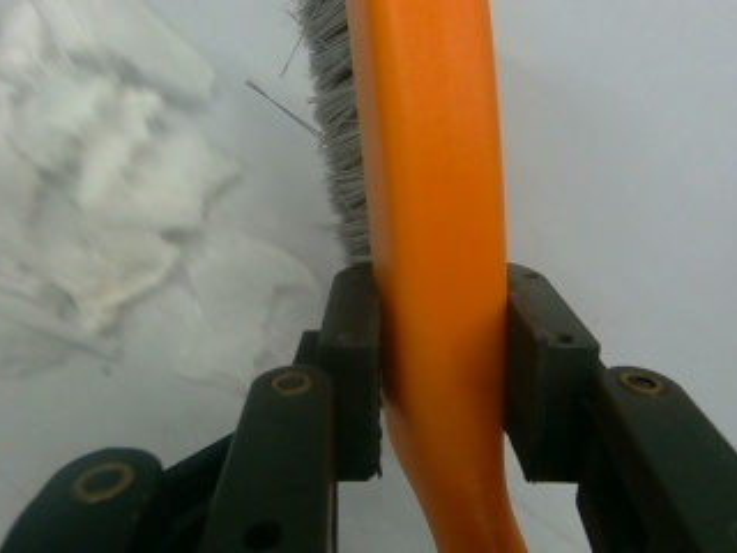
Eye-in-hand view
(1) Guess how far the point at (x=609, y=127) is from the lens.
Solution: 20.2cm.
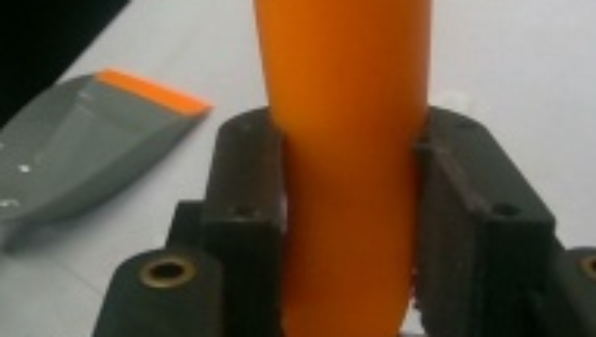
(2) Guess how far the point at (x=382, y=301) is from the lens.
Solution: 10.5cm.
